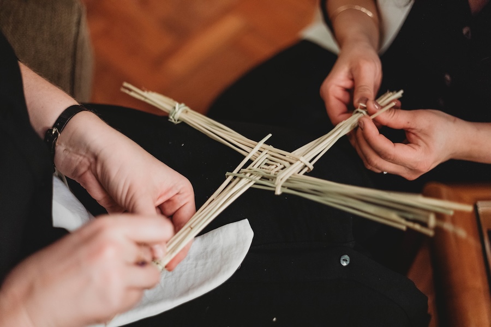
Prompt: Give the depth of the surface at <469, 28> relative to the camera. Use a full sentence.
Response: From the look of it, the surface at <469, 28> is 56.8 centimetres from the camera.

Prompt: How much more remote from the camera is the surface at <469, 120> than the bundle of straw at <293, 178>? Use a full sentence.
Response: Relative to the camera, the surface at <469, 120> is deeper than the bundle of straw at <293, 178> by 11.3 centimetres.

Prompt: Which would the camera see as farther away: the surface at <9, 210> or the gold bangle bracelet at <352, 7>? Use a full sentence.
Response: In this photo, of the surface at <9, 210> and the gold bangle bracelet at <352, 7>, the more distant one is the gold bangle bracelet at <352, 7>.

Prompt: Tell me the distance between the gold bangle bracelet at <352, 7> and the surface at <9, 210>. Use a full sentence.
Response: The vector from the gold bangle bracelet at <352, 7> to the surface at <9, 210> has a length of 49.4 centimetres.

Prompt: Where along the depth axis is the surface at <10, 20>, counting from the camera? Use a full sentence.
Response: Measured from the camera, the surface at <10, 20> is 72.4 centimetres away.

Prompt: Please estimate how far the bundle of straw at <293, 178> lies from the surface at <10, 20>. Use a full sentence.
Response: The direct distance between the bundle of straw at <293, 178> and the surface at <10, 20> works out to 49.7 centimetres.

